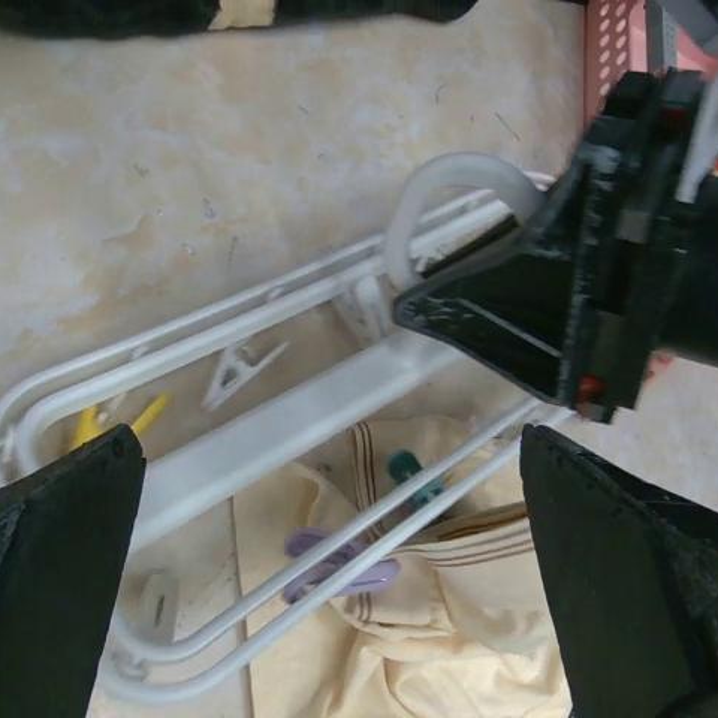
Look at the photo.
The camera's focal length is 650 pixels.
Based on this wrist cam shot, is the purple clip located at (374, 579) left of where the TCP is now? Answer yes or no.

no

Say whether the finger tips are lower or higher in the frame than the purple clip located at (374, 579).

higher

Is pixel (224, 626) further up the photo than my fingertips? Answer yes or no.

no

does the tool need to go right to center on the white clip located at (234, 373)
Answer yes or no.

no

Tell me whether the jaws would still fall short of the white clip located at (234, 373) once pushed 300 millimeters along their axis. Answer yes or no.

no

